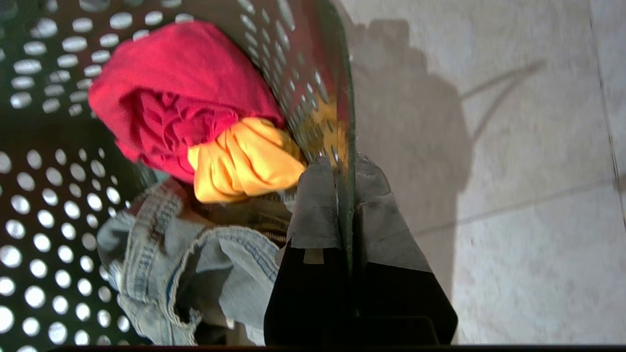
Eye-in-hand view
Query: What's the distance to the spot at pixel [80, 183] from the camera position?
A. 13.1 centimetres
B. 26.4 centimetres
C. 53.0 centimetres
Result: B
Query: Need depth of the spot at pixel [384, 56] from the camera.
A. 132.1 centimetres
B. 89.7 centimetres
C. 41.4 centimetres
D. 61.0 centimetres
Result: C
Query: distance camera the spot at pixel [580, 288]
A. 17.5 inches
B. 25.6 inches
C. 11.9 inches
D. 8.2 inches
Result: A
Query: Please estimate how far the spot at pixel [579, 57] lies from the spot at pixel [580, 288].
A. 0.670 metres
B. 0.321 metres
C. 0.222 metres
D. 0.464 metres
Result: B
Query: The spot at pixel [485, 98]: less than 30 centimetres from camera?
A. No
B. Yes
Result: A
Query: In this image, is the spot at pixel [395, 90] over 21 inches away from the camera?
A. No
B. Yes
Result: A
